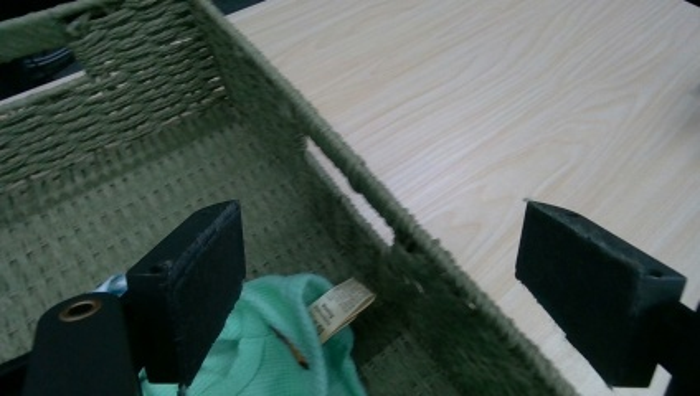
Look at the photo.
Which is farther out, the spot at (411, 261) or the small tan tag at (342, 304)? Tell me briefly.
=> The small tan tag at (342, 304), I'd say.
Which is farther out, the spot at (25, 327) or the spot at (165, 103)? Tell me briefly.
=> The spot at (165, 103), I'd say.
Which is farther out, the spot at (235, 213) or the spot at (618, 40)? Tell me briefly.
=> The spot at (618, 40), I'd say.
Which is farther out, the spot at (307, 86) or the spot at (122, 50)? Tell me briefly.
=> The spot at (307, 86), I'd say.
